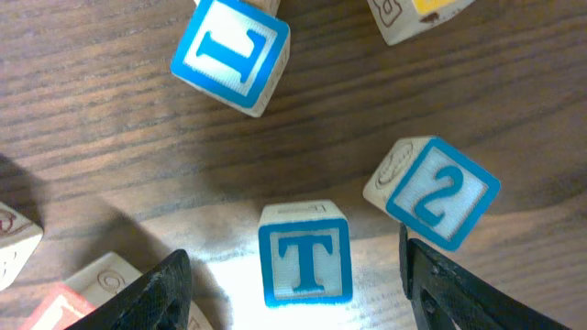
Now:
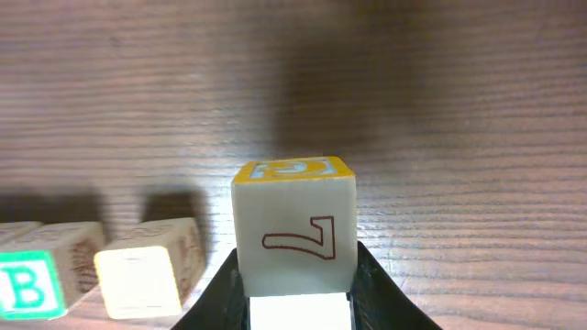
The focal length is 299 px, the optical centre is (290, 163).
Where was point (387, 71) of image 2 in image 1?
out of view
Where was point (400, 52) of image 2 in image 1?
out of view
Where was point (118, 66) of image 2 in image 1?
out of view
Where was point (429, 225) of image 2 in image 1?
out of view
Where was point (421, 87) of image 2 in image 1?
out of view
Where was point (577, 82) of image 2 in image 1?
out of view
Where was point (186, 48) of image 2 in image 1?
out of view
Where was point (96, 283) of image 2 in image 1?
out of view
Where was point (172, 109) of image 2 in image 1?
out of view
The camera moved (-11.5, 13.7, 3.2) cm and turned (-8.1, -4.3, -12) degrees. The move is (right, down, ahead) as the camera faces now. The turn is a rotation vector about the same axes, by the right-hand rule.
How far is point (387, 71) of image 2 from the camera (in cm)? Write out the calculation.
Match in image 1: out of view, so can't triangulate
Depth by eye ≈ 12.3 cm
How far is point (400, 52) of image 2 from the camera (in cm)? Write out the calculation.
Match in image 1: out of view, so can't triangulate
Depth by eye ≈ 12.2 cm
